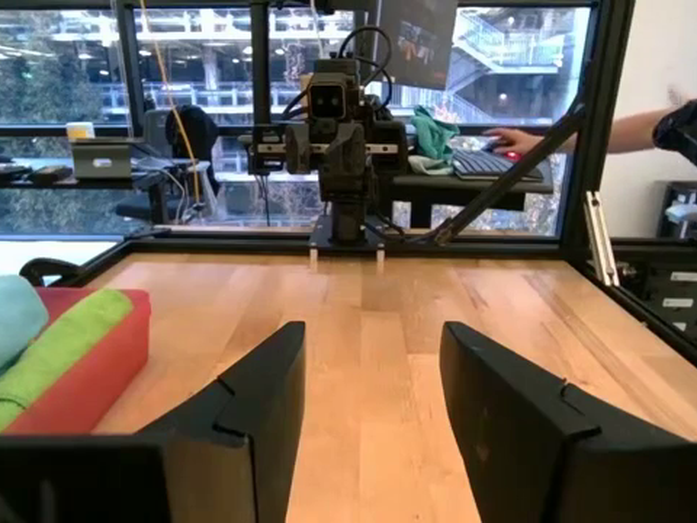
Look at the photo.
**Question:** Can you tell how far the surface at column 265, row 483 is from the camera? A rough figure will do.
**Answer:** roughly 7 cm

**Question:** Camera distance of the surface at column 668, row 82? A rough figure will do.
**Answer:** roughly 272 cm

**Question:** In this picture, how far from the camera is the surface at column 292, row 234? A rough figure will do.
**Answer:** roughly 80 cm

**Question:** Is the surface at column 363, row 93 less than 40 cm out from the lens? Answer yes or no.
**Answer:** no

**Question:** How far is the surface at column 328, row 301 from me, looking through this camera? A rough figure will do.
**Answer:** roughly 59 cm

**Question:** Can you tell how far the surface at column 121, row 86 is from the camera? A rough figure will do.
**Answer:** roughly 309 cm

**Question:** I'd like to know the distance between the surface at column 121, row 86 and the surface at column 668, row 82. A rough figure will do.
**Answer:** roughly 337 cm

